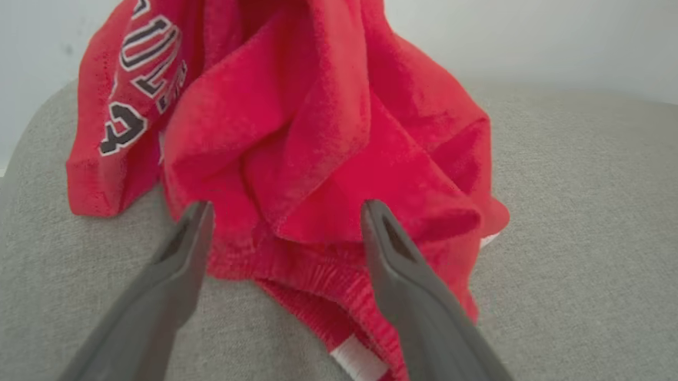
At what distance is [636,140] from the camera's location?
0.309 m

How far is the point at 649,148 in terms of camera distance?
30.3cm

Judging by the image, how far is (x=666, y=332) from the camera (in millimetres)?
172

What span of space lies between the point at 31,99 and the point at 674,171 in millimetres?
607

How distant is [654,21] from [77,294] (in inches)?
28.30

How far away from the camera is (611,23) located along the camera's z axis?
51.7 cm

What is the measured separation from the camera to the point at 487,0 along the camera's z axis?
0.448 m

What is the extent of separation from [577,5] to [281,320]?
0.545m

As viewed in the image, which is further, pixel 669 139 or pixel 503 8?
pixel 503 8

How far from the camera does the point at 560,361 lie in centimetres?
14.9

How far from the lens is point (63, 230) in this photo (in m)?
0.150

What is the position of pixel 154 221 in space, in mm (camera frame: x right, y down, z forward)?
(-78, 13, 152)

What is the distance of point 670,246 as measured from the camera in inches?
8.54

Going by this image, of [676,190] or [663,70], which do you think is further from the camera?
[663,70]

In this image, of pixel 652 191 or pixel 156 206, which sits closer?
pixel 156 206

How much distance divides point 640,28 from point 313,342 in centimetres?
64.7

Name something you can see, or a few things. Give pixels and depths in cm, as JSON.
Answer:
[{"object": "sofa", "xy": [576, 280], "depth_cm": 17.9}]

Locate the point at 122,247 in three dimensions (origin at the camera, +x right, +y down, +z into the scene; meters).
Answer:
(-0.088, 0.023, 0.145)
